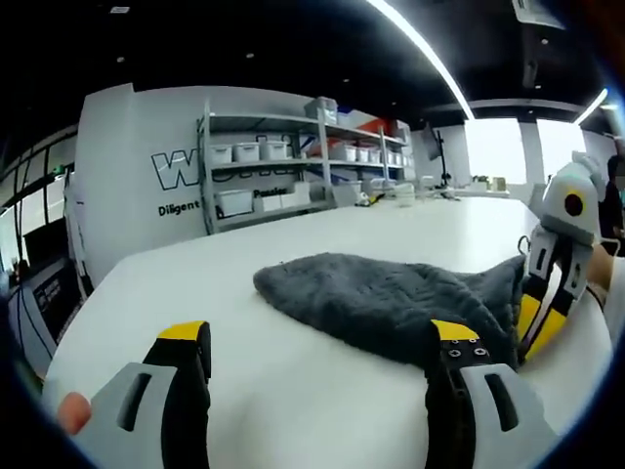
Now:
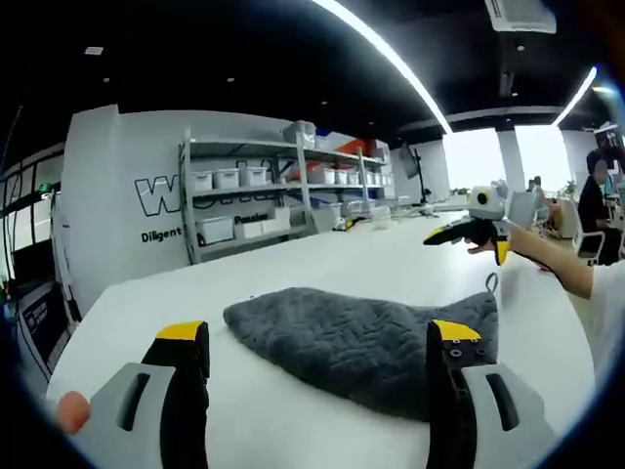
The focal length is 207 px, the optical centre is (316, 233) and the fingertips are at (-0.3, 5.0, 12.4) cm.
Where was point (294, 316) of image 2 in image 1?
[337, 278]
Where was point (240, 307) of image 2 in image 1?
[273, 271]
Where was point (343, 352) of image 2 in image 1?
[405, 311]
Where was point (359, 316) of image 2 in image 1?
[406, 278]
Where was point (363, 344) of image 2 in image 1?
[420, 303]
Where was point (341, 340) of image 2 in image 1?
[397, 300]
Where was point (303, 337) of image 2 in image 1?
[353, 298]
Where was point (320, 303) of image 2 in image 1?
[362, 266]
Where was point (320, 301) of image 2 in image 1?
[361, 265]
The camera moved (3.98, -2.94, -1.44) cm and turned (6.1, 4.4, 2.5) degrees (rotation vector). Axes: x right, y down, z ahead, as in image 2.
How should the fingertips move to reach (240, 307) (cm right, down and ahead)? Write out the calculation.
Match in image 1: (273, 271)
Lens distortion: too large to triangulate
Depth by eye ≈ 30.7 cm
Right of the camera ≈ -12.3 cm
Down from the camera ≈ 12.0 cm
From the fingertips = (right, down, depth) − fingertips = (-12.3, 12.0, 30.7) − (-0.3, 5.0, 12.4) = (-12.0, 7.0, 18.3) cm
Between the fingers? no
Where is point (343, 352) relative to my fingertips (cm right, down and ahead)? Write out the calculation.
Match in image 1: (405, 311)
Lens distortion: too large to triangulate
Depth by eye ≈ 16.9 cm
Right of the camera ≈ 2.5 cm
Down from the camera ≈ 11.0 cm
From the fingertips = (right, down, depth) − fingertips = (2.5, 11.0, 16.9) − (-0.3, 5.0, 12.4) = (2.8, 6.0, 4.5) cm
Between the fingers? no
